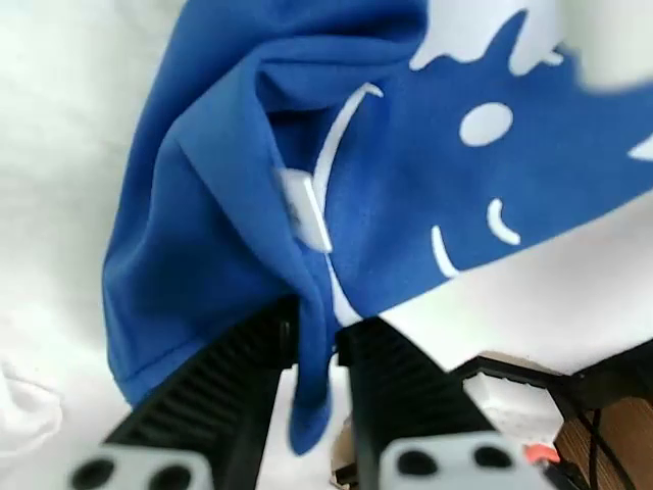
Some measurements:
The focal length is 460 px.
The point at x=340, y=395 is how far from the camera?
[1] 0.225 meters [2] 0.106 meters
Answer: 1
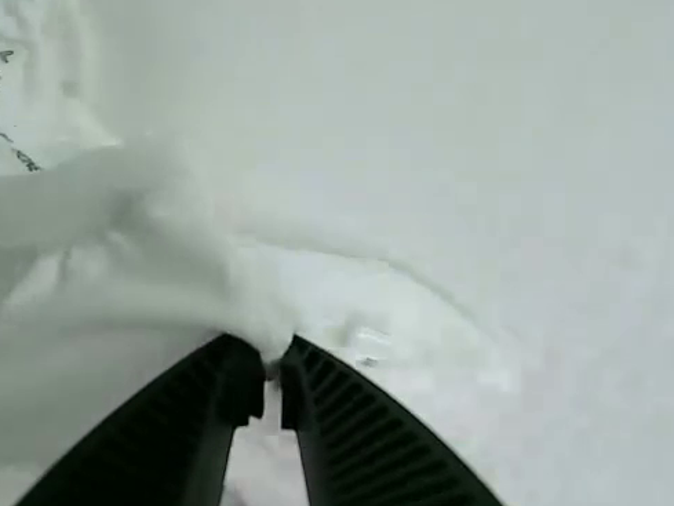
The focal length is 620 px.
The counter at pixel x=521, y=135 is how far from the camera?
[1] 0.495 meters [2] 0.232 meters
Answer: 2
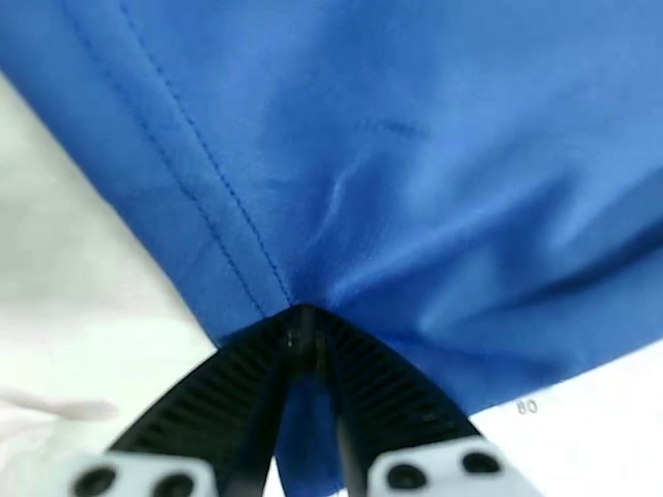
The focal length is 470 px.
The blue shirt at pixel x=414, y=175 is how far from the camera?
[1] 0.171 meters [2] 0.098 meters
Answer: 2
